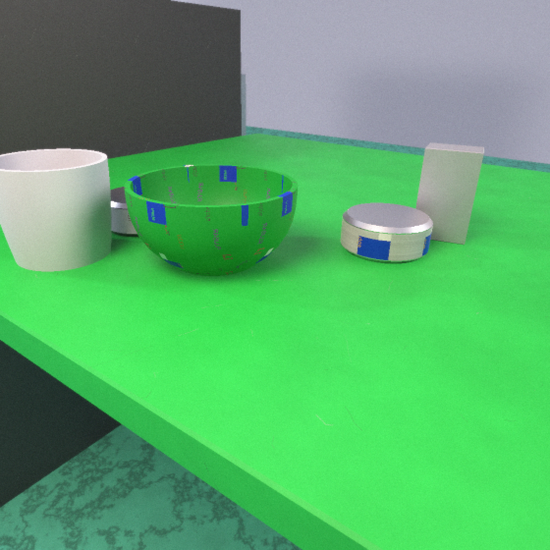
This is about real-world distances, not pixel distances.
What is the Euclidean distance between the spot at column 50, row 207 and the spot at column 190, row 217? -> 0.12 metres.
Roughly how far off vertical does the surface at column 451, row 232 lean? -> 0 degrees.
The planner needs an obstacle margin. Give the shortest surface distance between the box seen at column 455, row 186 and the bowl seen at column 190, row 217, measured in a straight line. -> 0.14 metres.
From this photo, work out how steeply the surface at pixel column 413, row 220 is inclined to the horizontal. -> 0 degrees.
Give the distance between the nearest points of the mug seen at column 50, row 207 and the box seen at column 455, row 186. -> 0.30 metres.
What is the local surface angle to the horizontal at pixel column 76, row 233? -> 84 degrees.
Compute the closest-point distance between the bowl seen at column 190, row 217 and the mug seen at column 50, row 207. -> 0.02 metres.
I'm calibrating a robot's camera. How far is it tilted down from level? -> 25 degrees.
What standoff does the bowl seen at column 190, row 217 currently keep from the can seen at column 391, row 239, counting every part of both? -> 0.05 metres.
